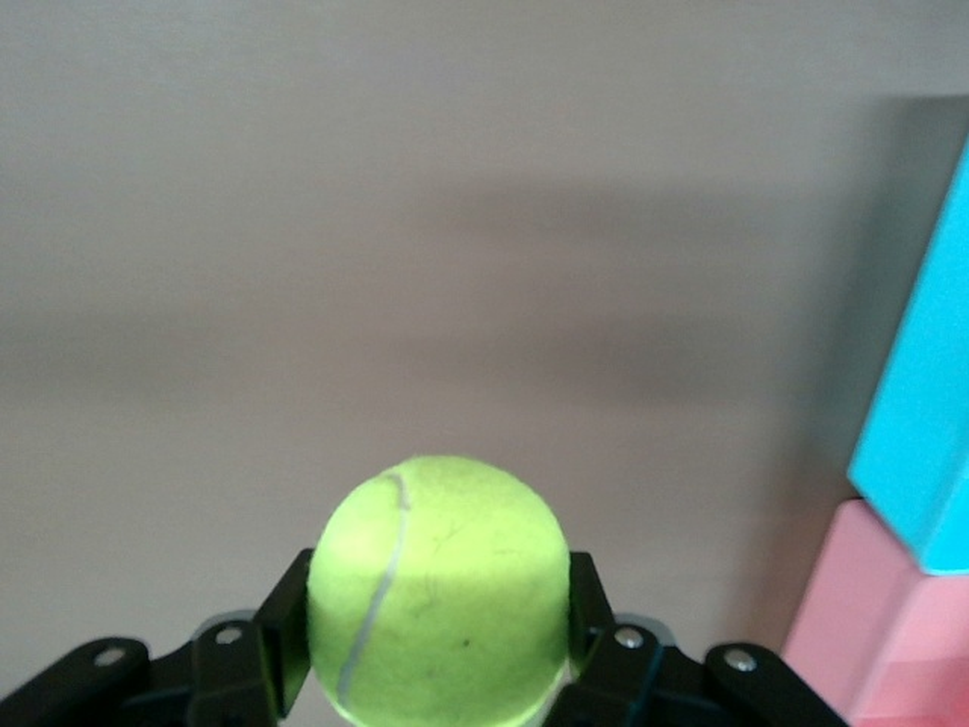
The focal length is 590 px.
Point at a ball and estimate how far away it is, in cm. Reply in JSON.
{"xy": [439, 582], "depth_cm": 12.3}
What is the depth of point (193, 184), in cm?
35.1
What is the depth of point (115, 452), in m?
0.420
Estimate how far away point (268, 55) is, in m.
0.327
